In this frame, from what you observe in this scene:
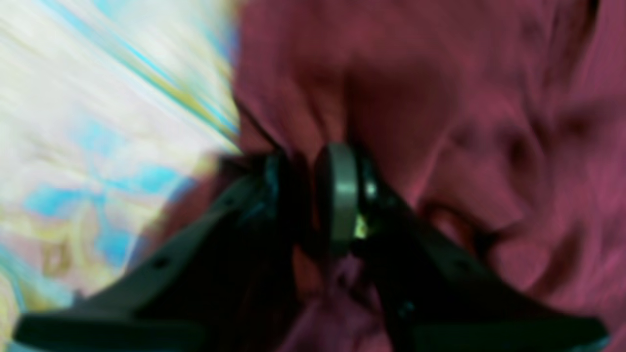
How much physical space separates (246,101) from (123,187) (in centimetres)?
6.5

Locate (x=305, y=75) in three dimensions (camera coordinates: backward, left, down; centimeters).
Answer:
(-11.7, 0.5, -4.6)

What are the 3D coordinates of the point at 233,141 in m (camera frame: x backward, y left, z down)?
(-0.118, 0.038, -0.017)

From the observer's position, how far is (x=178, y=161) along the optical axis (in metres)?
0.117

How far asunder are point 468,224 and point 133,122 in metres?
0.166

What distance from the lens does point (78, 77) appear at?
112mm

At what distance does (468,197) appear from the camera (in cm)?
13.1

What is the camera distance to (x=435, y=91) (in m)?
0.124

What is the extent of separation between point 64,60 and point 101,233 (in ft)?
0.247

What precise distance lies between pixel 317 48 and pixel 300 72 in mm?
13

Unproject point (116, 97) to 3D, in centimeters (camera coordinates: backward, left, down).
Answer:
(-11.4, 8.7, -3.5)

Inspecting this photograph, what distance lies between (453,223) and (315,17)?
0.119 m

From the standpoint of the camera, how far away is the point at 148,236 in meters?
0.116

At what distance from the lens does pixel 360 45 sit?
11.9cm

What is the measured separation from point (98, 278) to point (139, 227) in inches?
1.11

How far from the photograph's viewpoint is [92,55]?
0.112 m

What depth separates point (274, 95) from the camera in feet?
0.375

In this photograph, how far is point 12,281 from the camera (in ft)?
0.361
